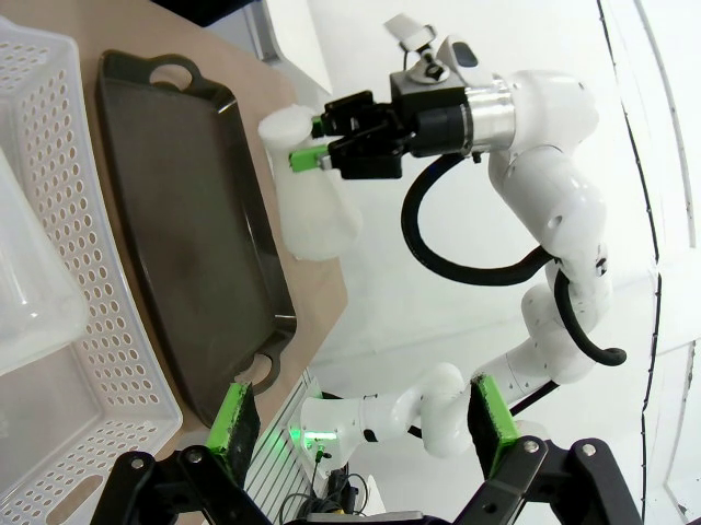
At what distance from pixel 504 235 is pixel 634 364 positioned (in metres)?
1.175

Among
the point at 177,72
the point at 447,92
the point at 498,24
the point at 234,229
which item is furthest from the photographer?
the point at 498,24

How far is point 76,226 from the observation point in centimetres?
22.0

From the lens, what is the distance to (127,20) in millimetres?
349

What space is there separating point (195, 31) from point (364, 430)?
37.11 inches

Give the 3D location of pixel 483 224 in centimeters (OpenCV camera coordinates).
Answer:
(60.0, -19.5, 171.2)

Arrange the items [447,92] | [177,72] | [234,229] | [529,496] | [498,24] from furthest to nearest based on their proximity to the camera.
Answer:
[498,24], [234,229], [177,72], [447,92], [529,496]

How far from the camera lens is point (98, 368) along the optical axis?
0.248m

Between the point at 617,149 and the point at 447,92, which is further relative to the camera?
the point at 617,149

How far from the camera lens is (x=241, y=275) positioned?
0.527m

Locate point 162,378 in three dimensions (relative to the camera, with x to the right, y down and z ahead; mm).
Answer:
(-130, 77, 247)

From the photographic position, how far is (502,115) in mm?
347

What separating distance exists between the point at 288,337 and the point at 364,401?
48.6cm

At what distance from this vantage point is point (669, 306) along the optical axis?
169.4 centimetres

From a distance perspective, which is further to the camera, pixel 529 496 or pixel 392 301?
pixel 392 301

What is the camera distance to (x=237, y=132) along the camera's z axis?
1.799 feet

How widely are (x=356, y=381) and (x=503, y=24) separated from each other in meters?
1.858

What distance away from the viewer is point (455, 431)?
81.3 centimetres

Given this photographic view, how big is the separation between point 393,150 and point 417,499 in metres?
2.335

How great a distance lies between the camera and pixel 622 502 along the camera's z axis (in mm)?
64

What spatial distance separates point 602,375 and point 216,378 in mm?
2197

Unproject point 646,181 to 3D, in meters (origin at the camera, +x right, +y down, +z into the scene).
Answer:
(1.462, -0.429, 1.538)

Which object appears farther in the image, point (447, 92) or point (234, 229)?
point (234, 229)
